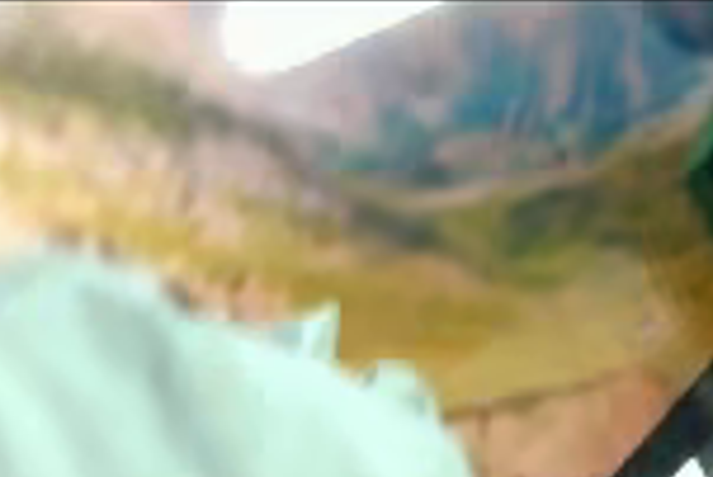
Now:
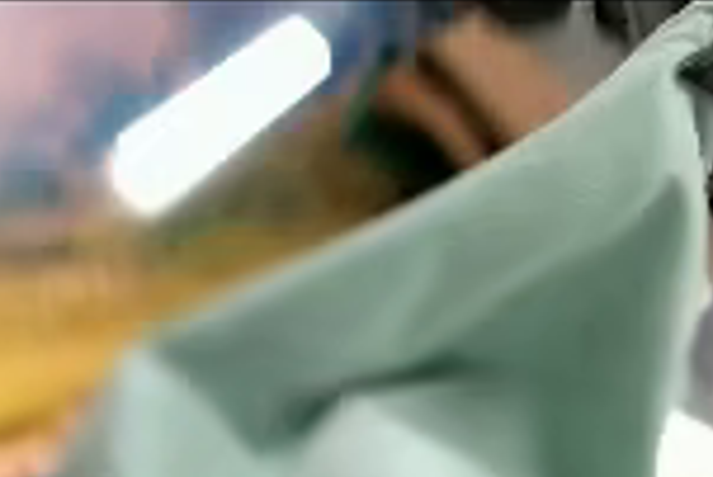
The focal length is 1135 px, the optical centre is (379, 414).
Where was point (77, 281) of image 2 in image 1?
[440, 285]
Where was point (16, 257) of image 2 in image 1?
[394, 244]
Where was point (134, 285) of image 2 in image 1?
[483, 302]
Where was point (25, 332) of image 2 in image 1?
[387, 330]
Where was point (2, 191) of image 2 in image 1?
[394, 165]
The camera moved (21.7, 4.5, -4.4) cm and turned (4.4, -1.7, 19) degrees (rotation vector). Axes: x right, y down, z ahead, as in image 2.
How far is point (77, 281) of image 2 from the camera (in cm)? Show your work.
Match in image 1: (440, 285)
Lens distortion: small
Without the rotation = (440, 285) rotated by (-4.4, 1.7, -19) degrees = (442, 353)
Parallax in x = 442 - 77 = 365 px
Pixels from centre = 442 - 379 = 63 px
Depth = (focal length * move right - pixels from centre * move ahead) / parallax = (1135 * 21.7 - 63 * (-4.4)) / 365 = (24629.5 - (-277.2)) / 365 = 24906.7 / 365 = 68.2 cm
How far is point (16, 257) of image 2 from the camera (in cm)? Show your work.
Match in image 1: (394, 244)
Lens distortion: small
Without the rotation = (394, 244) rotated by (-4.4, 1.7, -19) degrees = (385, 330)
Parallax in x = 385 - 16 = 369 px
Pixels from centre = 385 - 379 = 6 px
Depth = (focal length * move right - pixels from centre * move ahead) / parallax = (1135 * 21.7 - 6 * (-4.4)) / 369 = (24629.5 - (-26.4)) / 369 = 24655.9 / 369 = 66.8 cm
